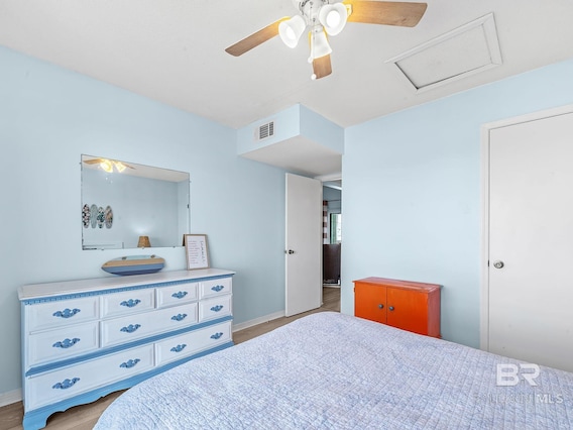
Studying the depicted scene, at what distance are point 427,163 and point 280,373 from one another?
250 cm

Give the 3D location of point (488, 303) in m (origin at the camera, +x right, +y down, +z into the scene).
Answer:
(1.70, 0.75, 2.40)

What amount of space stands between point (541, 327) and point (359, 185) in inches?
76.6

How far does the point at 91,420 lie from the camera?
1.68 m

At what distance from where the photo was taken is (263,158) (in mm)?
3544

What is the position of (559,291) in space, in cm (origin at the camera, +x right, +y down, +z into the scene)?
(202, 57, 213)

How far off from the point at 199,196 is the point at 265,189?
40.3 inches

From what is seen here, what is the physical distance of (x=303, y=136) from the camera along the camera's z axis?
110 inches

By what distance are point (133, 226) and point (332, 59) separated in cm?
219

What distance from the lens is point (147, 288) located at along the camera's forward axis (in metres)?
2.09

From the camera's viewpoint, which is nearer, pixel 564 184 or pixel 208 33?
pixel 208 33

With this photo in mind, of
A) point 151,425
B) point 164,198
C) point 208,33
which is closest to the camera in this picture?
point 151,425

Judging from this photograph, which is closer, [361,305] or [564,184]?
[564,184]

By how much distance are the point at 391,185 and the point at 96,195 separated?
2.85 meters

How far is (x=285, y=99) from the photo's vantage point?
8.68ft

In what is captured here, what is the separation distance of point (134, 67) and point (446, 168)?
9.33 feet

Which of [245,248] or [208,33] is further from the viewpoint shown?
[245,248]

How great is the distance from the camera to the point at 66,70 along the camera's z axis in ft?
6.85

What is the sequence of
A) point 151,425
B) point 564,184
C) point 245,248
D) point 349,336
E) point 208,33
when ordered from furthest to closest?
point 245,248, point 564,184, point 208,33, point 349,336, point 151,425

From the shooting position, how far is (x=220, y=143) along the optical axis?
320cm

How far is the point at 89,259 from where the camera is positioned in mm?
2175

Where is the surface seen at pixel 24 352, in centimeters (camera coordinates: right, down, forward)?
(-160, 84, 160)

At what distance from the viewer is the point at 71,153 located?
2.11 m
